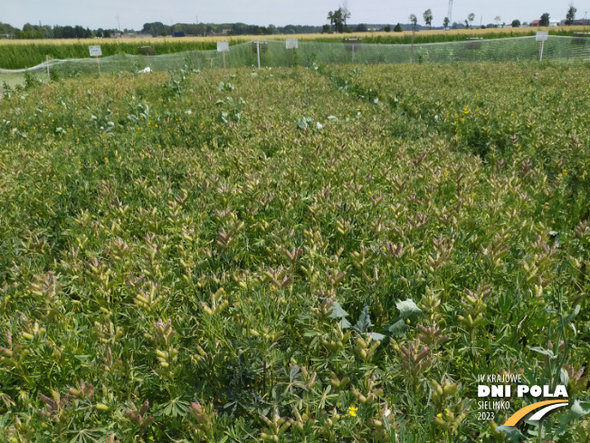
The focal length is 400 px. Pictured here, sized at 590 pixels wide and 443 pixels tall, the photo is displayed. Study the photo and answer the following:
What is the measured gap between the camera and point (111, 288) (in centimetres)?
273

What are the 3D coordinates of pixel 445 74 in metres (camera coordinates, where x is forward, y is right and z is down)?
(13.30, 5.03, -4.90)

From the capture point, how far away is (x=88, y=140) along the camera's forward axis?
721 centimetres

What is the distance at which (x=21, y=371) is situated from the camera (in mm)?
2066

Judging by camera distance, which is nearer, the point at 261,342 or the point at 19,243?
the point at 261,342

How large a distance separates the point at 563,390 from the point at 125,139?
6666 millimetres

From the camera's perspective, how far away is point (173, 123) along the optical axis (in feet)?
25.7

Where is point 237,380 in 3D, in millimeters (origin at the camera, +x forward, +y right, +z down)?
(1981, -286, 788)

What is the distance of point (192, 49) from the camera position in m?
37.5

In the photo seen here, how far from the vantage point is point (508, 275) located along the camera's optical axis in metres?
2.58

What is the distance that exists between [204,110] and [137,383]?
721 centimetres

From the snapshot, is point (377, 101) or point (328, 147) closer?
point (328, 147)

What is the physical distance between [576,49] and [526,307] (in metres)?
30.0

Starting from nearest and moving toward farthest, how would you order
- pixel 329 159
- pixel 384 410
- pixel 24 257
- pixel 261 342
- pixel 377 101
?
pixel 384 410 → pixel 261 342 → pixel 24 257 → pixel 329 159 → pixel 377 101

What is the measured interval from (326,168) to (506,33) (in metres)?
60.0

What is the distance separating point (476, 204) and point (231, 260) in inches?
88.9

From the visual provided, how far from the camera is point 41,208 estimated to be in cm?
432

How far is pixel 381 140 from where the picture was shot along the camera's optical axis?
619 cm

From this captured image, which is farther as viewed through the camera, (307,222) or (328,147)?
(328,147)

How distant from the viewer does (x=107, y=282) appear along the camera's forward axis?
8.55 ft

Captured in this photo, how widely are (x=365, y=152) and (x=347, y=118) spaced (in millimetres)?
2643

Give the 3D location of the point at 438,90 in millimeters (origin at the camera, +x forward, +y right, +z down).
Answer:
(9953, 3586, -3280)

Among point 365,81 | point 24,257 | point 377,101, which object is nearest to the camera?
point 24,257
